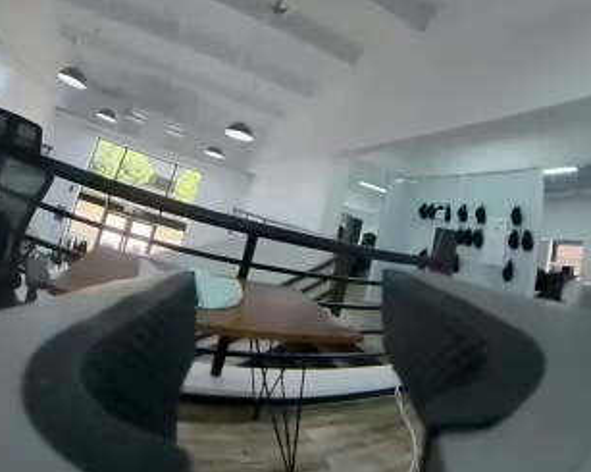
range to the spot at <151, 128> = 6.3 metres
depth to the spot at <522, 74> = 1.7 metres
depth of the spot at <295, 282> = 3.5 metres
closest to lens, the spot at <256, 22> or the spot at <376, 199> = the spot at <256, 22>
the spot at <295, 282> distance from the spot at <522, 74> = 3.1 metres
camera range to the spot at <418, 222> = 5.1 metres
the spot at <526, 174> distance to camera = 3.4 metres
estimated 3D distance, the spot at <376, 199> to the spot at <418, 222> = 0.9 metres
